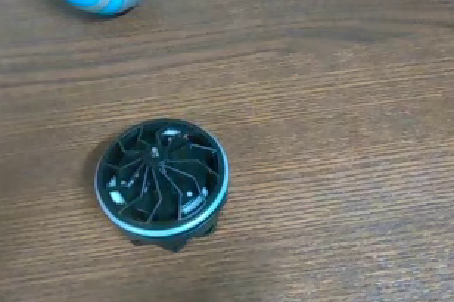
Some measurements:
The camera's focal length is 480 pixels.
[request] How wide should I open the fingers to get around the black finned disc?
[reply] about 5.3 cm
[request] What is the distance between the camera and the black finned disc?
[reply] about 18.4 cm
